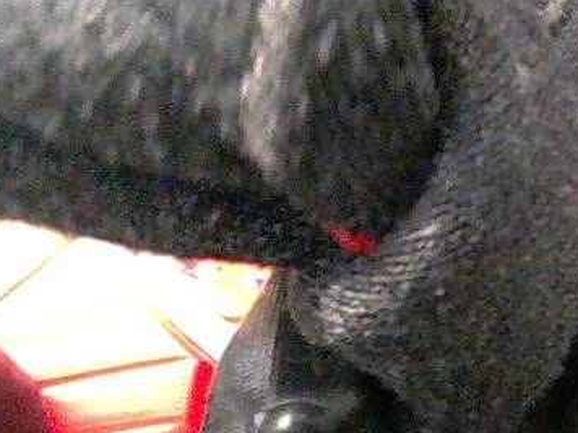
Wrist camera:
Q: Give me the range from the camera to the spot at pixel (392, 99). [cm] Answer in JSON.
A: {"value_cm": 5.1}
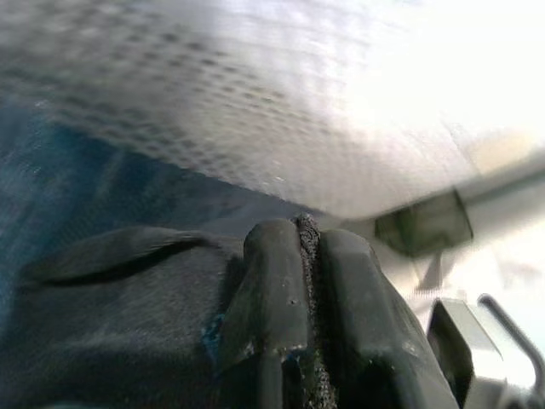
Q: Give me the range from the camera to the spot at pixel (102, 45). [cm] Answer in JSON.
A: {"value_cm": 10.8}
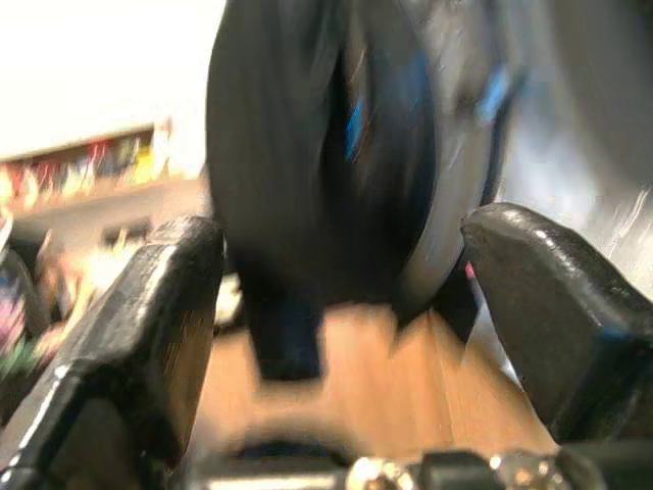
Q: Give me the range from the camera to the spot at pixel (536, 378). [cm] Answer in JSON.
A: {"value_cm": 7.6}
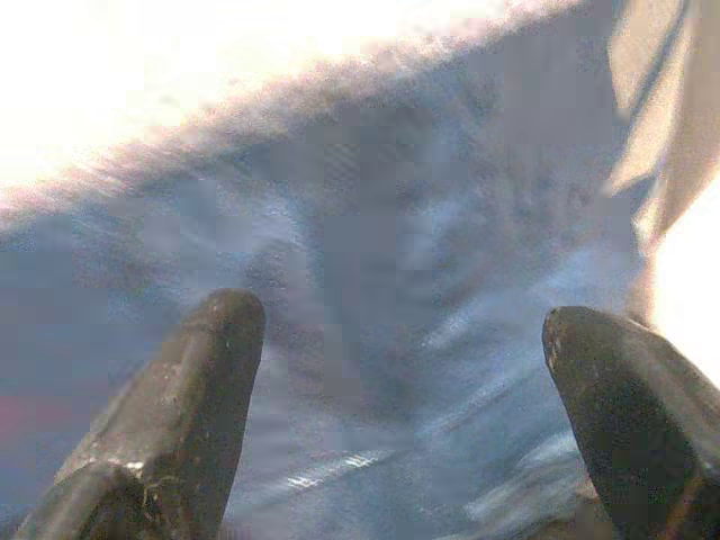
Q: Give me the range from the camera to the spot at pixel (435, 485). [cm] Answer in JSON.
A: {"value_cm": 35.1}
